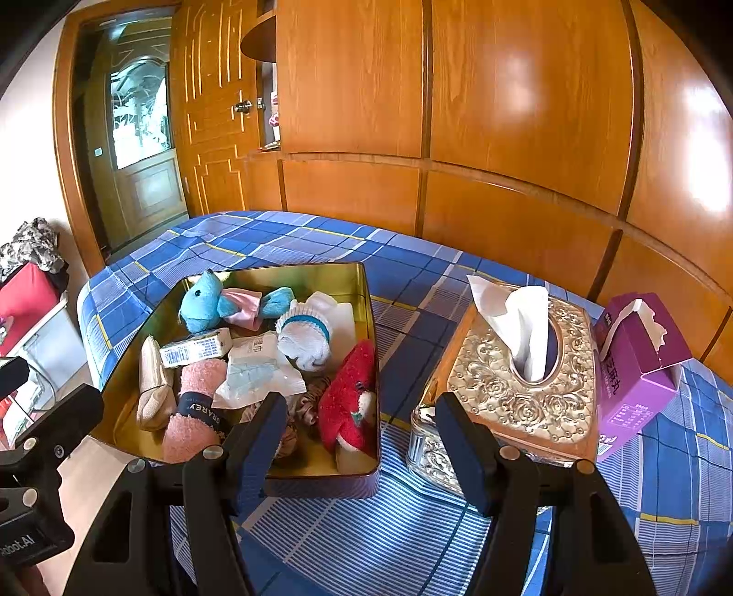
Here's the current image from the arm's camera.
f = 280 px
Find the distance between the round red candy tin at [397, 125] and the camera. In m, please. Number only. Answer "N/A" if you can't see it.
N/A
which of the point at [464, 374] and the point at [248, 305] does the camera see from farther away
point at [248, 305]
The blue plush toy at [204, 302] further away than the point at [380, 282]? Answer "N/A" if you can't see it.
no
Where in the image do you see the ornate gold tissue box, and how far from the camera (in m)? Answer "N/A" if you can't see it.
[512, 380], 0.145 m
please estimate depth for the gold metal tin at [366, 293]
In m, please. Number only. Answer "N/A" if you can't see it.
0.304
Judge whether the point at [218, 318] lies more than 0.15 m away from the camera.
yes
